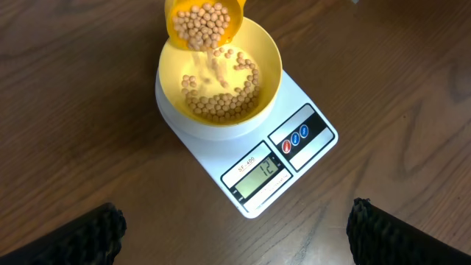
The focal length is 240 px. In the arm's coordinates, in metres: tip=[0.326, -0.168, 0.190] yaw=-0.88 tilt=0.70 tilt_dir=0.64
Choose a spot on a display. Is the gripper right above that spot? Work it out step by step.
Display: at (262, 177)
Going straight down, the gripper lands at: (228, 200)
Error right in the image ≈ 0.038 m
Error up in the image ≈ 0.027 m
Image right, in the arm's axes = (cos(yaw), sin(yaw)) = (cos(-0.88), sin(-0.88)) = (0.637, -0.771)
Image up, in the arm's axes = (-sin(yaw), cos(yaw)) = (0.771, 0.637)
Move = error right × image right + error up × image up = 0.038 × (0.637, -0.771) + 0.027 × (0.771, 0.637) = (0.045, -0.012) m
Goal = tip + move = (0.326, -0.168) + (0.045, -0.012) = (0.371, -0.180) m
Length of the move = √(0.045² + (-0.012)²) = 0.047 m
Lined up (within 0.02 m)? 0.047 ≥ 0.02, so no
